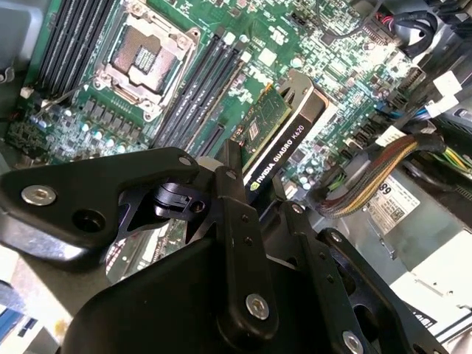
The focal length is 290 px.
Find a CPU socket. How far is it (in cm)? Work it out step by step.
Pixel: (150, 54)
Opposite edges: (125, 99), (164, 18)
Apparent span = sqrt((164 - 125)**2 + (99 - 18)**2) = 90 px
Real span ~ 8.4 cm
Depth = focal length * real span / apparent span = 290 * 8.4 / 90 = 27.1 cm
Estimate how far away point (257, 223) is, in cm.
9.4
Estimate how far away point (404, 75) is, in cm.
27.7
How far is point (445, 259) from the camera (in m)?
0.192
